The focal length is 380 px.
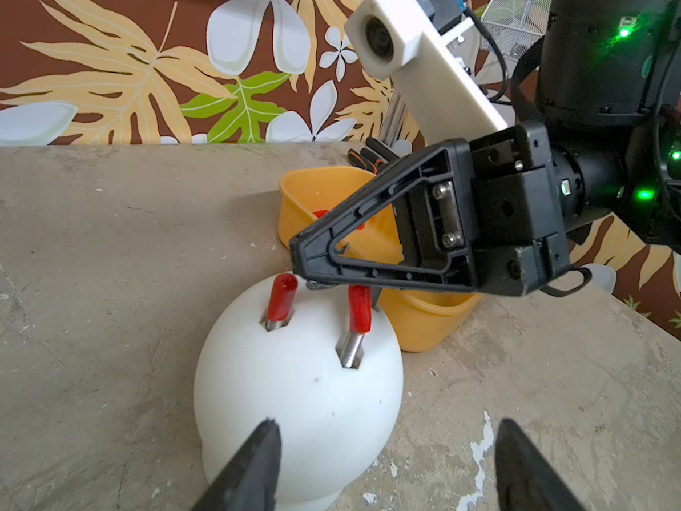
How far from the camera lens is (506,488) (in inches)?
3.42

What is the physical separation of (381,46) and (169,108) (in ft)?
1.596

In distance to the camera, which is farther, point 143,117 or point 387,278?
point 143,117

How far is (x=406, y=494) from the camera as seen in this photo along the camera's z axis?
266 mm

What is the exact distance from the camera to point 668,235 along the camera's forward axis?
7.29 inches

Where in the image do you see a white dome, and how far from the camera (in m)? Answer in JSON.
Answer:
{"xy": [298, 391], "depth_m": 0.183}

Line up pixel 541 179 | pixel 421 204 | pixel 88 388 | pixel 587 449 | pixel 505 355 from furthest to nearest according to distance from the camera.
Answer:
pixel 505 355, pixel 587 449, pixel 88 388, pixel 421 204, pixel 541 179

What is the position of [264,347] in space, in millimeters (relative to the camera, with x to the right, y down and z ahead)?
(-34, 40, 191)

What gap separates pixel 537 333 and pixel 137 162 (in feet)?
1.716

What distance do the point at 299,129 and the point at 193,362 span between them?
0.542m

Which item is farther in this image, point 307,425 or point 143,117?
point 143,117

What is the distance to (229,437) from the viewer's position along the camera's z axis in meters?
0.190

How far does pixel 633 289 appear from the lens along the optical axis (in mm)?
631

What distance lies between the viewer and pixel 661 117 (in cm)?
17.1

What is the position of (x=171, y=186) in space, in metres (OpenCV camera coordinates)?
(-0.194, -0.078, 0.477)

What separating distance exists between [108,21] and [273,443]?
1.785 feet

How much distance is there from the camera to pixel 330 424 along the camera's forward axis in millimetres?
184

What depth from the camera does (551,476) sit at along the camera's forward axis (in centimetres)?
7.2
